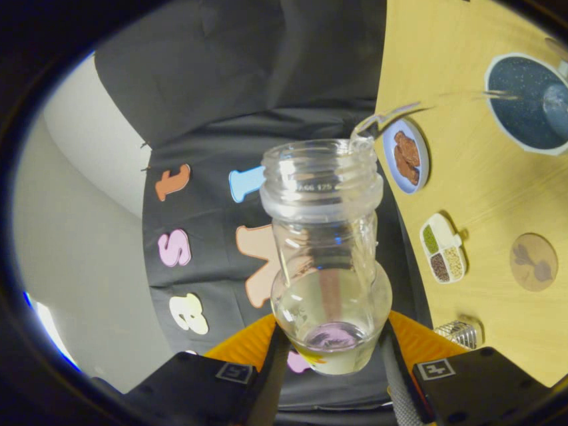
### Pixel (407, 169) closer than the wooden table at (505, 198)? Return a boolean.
False

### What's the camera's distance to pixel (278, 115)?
90.1 cm

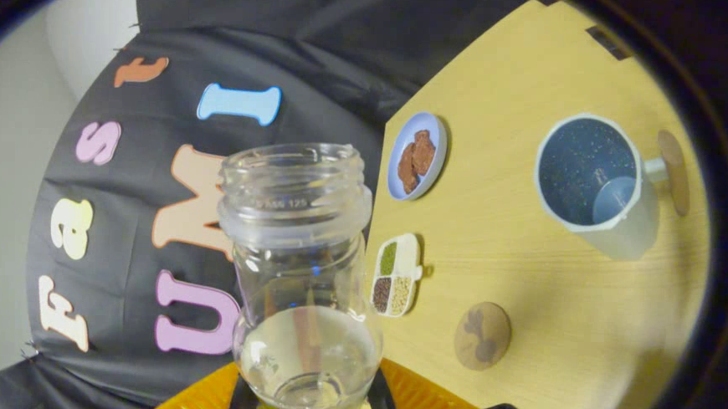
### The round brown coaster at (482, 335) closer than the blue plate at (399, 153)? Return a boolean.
True

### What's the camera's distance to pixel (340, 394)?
8.0 cm

